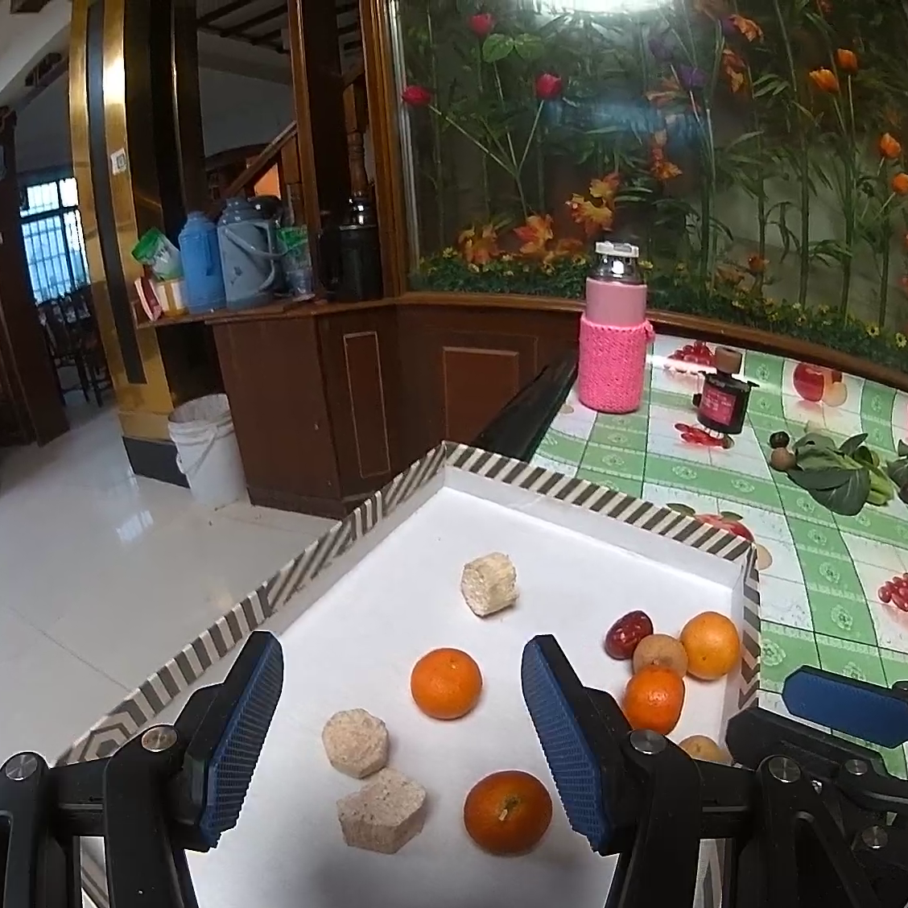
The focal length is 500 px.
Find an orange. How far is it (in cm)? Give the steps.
Position in the image: (444, 677)
Endpoints: (410, 683), (481, 683)
Apparent size = 481 - 410 = 71 px
True size ~ 3.0 cm
Distance = focal length * true size / apparent size = 500 * 3.0 / 71 = 21.1 cm
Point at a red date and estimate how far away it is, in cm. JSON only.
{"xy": [628, 630], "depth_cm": 22.5}
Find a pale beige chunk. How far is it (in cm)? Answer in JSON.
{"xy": [381, 815], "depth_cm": 15.1}
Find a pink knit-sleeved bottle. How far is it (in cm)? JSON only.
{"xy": [614, 324], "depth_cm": 45.6}
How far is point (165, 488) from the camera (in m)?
2.053
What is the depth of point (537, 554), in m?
0.302
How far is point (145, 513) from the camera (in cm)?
188.7
